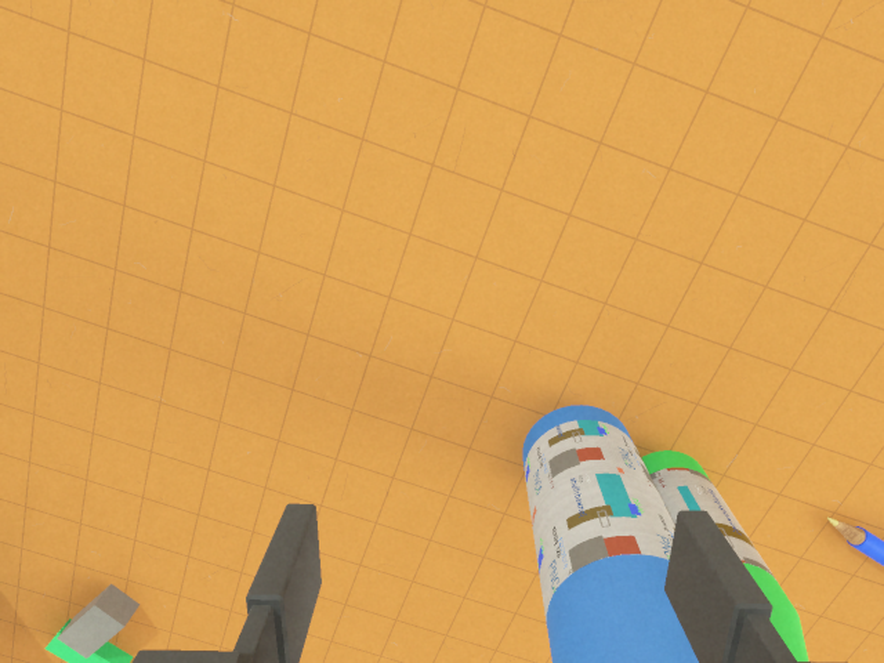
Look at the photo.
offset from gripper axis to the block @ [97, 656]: 8.8in left, 9.0in down.
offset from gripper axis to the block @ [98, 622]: 8.3in left, 7.6in down.
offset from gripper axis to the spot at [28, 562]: 10.2in left, 6.5in down.
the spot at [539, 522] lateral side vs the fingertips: Right.
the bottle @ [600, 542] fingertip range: 3.9in.
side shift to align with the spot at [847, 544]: 8.1in right.
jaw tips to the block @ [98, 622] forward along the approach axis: 6.4in.
